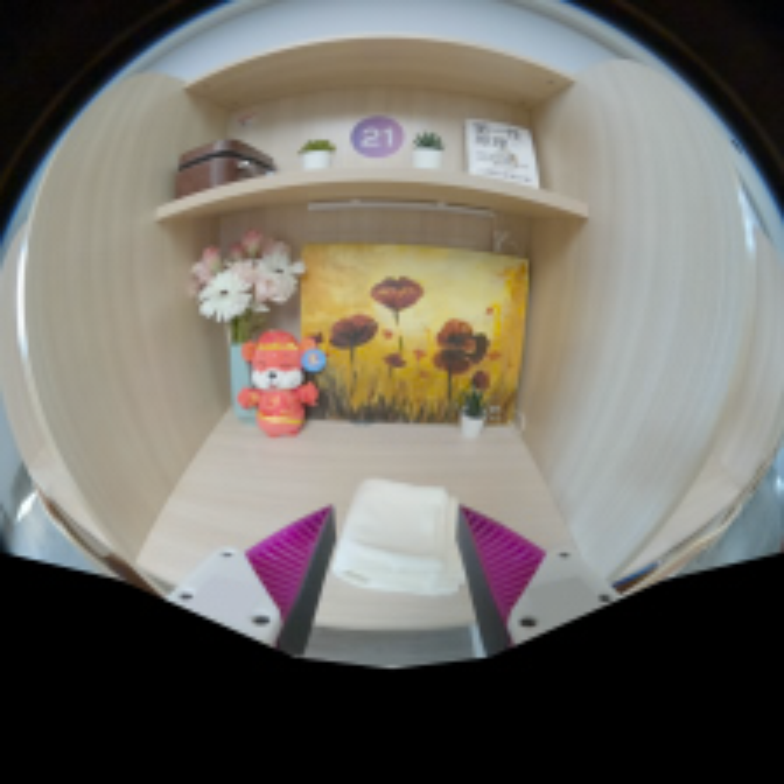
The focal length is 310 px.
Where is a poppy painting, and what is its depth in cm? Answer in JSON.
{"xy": [407, 330], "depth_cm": 63.5}
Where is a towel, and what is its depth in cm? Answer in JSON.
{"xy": [397, 537], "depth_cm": 39.8}
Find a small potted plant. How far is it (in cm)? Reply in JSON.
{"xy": [316, 152], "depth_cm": 38.3}
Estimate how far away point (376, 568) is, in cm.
35.2
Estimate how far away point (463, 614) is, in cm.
31.2
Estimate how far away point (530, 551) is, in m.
0.098
